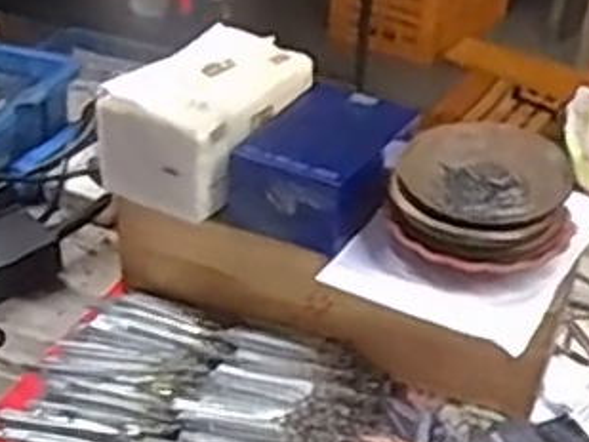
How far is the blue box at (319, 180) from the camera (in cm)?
80.0
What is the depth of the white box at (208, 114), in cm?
81.2
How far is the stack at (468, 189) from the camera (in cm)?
75.3
